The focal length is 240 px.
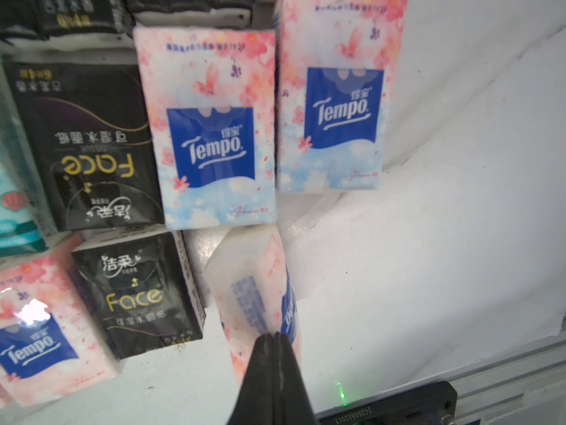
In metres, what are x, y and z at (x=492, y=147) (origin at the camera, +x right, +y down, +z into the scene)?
(0.135, -0.039, 0.159)

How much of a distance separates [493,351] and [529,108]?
19.9 centimetres

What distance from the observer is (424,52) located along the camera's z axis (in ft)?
0.432

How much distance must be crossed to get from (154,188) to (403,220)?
5.88 inches

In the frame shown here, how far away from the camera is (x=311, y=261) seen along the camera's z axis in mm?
157

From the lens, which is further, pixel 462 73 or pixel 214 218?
pixel 462 73

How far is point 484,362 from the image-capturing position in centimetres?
23.1

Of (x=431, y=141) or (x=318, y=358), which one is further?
(x=318, y=358)

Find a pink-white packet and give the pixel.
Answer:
[254,280]

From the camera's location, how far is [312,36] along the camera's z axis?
91mm

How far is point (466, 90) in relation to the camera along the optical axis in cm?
14.4

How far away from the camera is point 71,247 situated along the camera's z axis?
4.42 inches

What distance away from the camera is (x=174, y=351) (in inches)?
6.13

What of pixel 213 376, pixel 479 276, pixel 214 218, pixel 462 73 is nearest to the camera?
pixel 214 218

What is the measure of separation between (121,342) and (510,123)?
25.8 cm

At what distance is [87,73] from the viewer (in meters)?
0.086

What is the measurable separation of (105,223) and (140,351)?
69 millimetres

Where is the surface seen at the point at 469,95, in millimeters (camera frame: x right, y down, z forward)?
(110, -64, 145)
